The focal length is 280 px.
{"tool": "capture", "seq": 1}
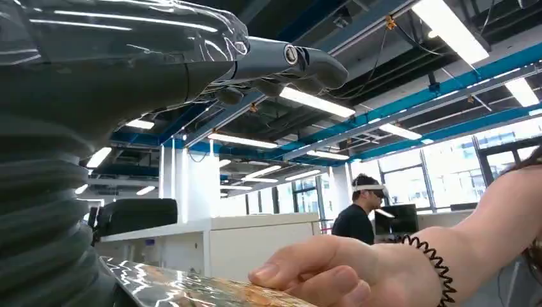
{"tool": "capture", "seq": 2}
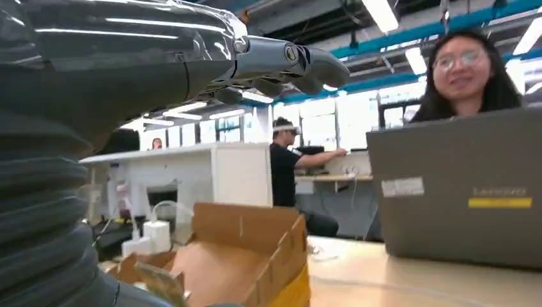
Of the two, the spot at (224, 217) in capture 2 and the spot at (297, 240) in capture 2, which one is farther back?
spot at (224, 217) in capture 2

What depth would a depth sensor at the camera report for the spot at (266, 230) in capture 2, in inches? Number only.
15.4

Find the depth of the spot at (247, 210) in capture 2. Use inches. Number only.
15.9

